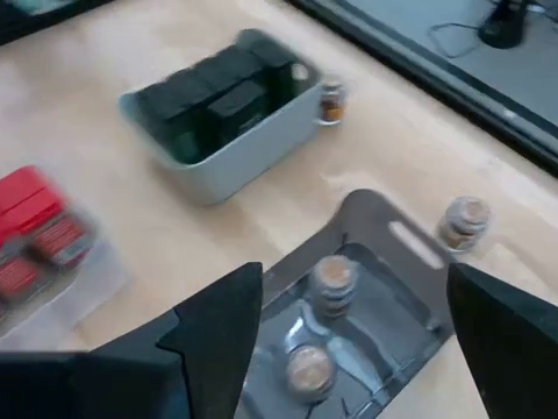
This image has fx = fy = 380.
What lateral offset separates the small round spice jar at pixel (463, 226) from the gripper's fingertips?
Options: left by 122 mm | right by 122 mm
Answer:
right by 122 mm
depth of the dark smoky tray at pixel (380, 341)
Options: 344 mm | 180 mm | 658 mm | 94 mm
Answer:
344 mm
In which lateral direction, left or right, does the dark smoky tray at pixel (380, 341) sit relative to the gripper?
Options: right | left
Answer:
right
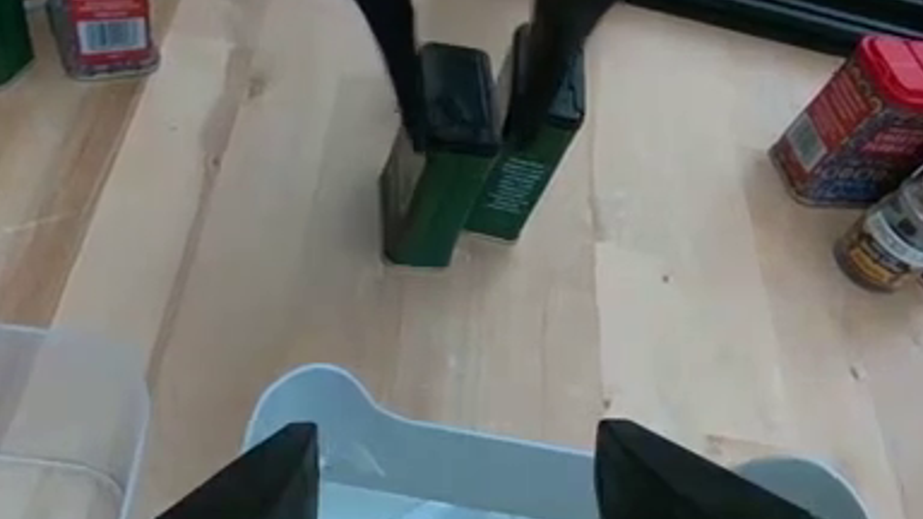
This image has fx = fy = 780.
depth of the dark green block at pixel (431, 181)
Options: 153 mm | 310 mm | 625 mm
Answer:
310 mm
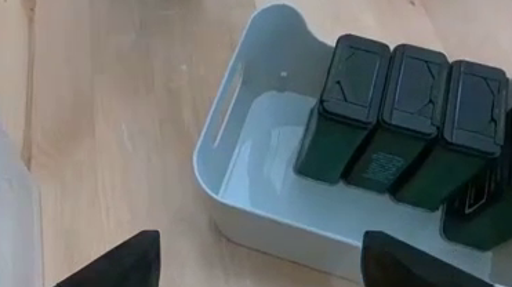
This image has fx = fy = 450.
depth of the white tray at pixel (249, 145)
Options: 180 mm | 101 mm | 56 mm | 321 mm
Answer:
321 mm
